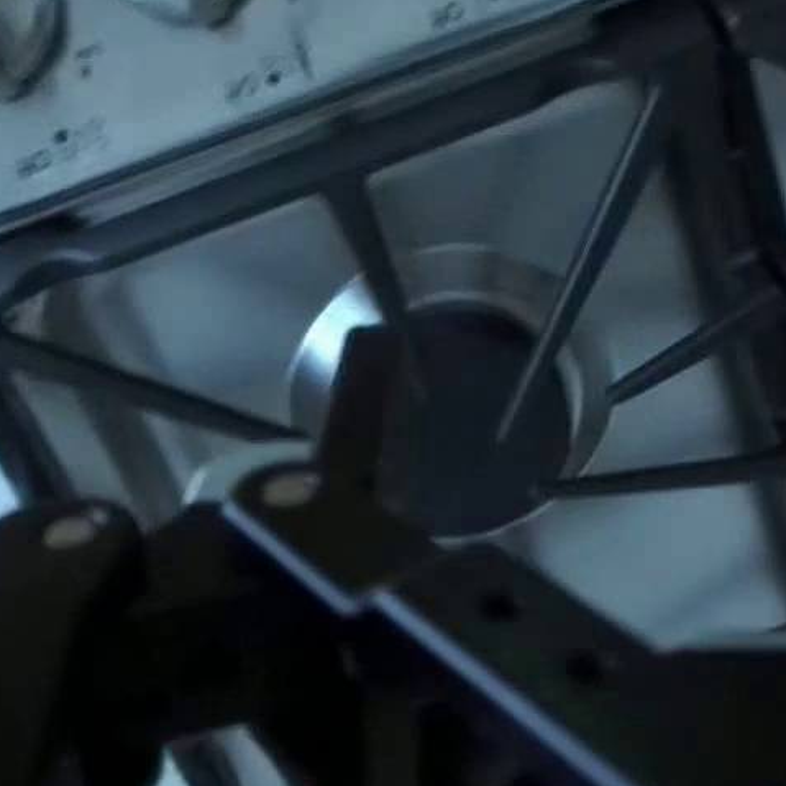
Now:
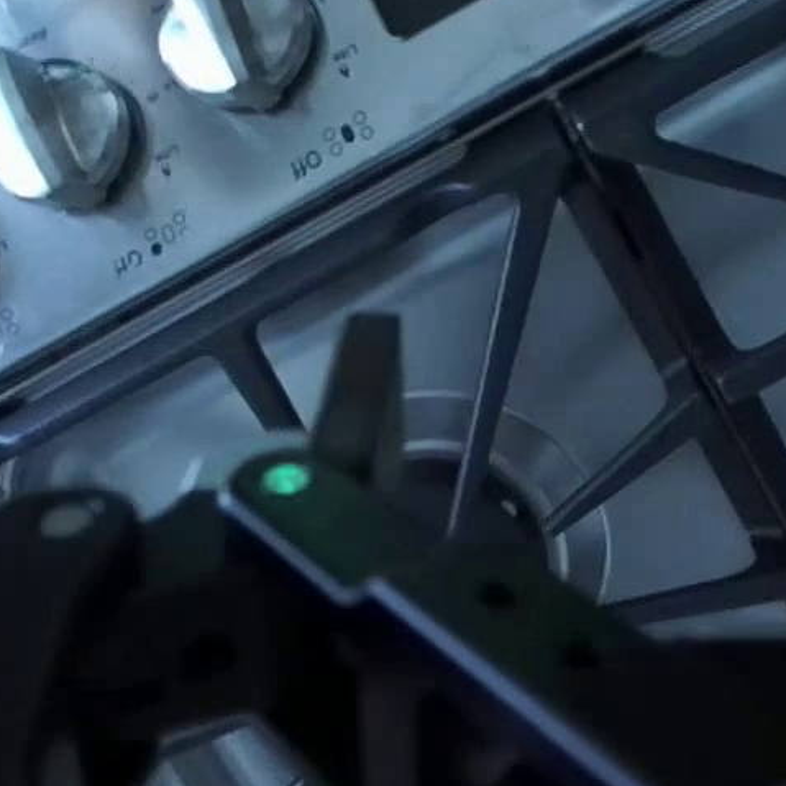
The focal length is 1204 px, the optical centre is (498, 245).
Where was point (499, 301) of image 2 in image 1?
[619, 180]
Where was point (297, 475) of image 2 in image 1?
on the gripper
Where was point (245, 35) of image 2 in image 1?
out of view
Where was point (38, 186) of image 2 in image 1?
out of view
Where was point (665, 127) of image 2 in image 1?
out of view
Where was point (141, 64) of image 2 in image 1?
out of view
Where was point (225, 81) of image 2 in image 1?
out of view
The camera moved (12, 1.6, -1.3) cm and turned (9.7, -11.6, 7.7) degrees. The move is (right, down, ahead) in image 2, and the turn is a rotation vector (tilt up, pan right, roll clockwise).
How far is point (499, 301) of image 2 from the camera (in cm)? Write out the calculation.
Match in image 1: (619, 180)
Lens distortion: small
Without the rotation = (619, 180) rotated by (-9.7, 11.6, -7.7) degrees = (878, 353)
Shift in x = 878 - 499 = 379 px
Pixels from centre = 878 - 498 = 380 px
Depth = (focal length * move right - pixels from centre * move ahead) / shift = (1204 * 12 - 380 * (-1.3)) / 379 = (14448 - (-494)) / 379 = 14942 / 379 = 39.4 cm
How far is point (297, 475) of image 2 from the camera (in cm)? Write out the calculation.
Match in image 1: it moves with the camera, so can't triangulate
Estimated depth ≈ 11.8 cm
